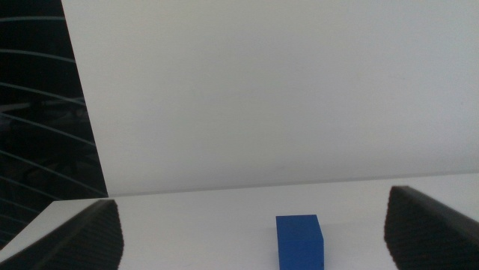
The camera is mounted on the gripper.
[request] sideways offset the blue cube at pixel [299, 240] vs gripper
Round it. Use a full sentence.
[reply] To line the gripper up with the blue cube at pixel [299, 240], it needs to move 6 centimetres right.
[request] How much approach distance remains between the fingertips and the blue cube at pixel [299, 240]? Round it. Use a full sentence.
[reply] Moving straight along its axis, the tool tip reaches the level of the blue cube at pixel [299, 240] after 20 centimetres.
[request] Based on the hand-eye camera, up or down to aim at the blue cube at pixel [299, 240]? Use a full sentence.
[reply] To aim directly at the blue cube at pixel [299, 240], the end effector must shift, in its own camera frame, down.
